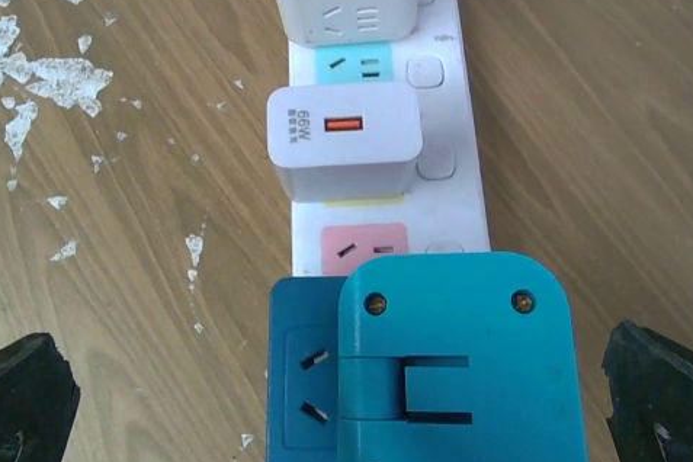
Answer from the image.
Input: If this picture were rotated 90 degrees counterclockwise, which of the plug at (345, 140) or the dark blue cube adapter would be further left?
A: the dark blue cube adapter B: the plug
Output: B
Input: A scan reads the image's pixels row by row starting from the bottom. Which does it reach first, the dark blue cube adapter or the plug?
A: the plug B: the dark blue cube adapter
Output: B
